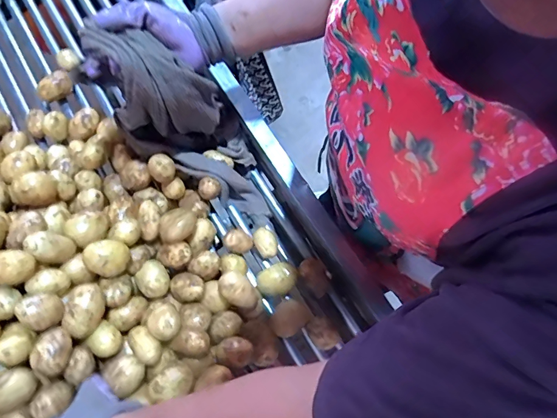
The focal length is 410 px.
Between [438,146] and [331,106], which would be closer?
[438,146]

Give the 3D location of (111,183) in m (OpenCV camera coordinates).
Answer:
(-0.234, -0.035, 0.575)

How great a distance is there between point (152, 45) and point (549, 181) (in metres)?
0.395

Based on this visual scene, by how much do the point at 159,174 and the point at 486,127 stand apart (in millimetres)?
419

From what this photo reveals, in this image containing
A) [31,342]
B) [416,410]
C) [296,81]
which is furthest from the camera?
[296,81]

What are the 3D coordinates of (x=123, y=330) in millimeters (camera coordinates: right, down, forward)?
(-183, 144, 484)

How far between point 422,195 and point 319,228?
0.288 meters

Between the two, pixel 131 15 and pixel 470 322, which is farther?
pixel 131 15

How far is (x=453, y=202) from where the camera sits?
244 millimetres

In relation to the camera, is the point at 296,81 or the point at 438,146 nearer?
the point at 438,146

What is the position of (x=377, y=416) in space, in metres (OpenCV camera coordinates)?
(0.057, 0.120, 0.237)

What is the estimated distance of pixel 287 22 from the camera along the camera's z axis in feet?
1.529

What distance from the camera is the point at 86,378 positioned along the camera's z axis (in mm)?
424

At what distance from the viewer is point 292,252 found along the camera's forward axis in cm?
57.9

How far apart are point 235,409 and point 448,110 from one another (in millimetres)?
265

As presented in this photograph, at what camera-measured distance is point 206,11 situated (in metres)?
0.454

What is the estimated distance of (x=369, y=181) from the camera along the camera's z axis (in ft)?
1.060

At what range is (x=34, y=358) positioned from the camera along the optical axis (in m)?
0.403

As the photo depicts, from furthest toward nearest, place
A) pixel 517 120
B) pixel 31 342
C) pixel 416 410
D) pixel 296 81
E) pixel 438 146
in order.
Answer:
pixel 296 81 → pixel 31 342 → pixel 438 146 → pixel 416 410 → pixel 517 120

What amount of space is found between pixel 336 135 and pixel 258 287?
0.230m

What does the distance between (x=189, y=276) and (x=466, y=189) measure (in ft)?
1.199

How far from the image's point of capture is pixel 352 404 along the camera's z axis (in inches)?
9.79

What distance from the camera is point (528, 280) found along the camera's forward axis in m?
0.190
